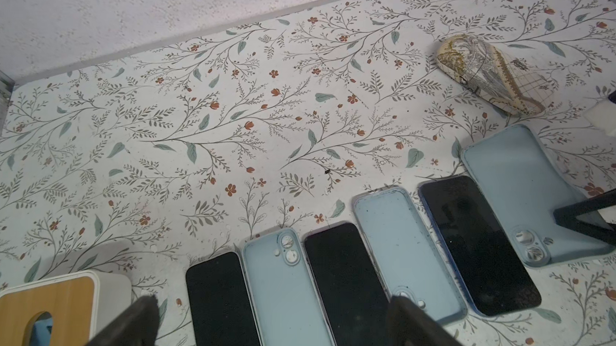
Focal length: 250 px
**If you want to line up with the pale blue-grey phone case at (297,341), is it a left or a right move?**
right

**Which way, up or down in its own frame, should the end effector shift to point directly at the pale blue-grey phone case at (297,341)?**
down

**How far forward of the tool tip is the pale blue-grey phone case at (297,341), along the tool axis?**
3.9in

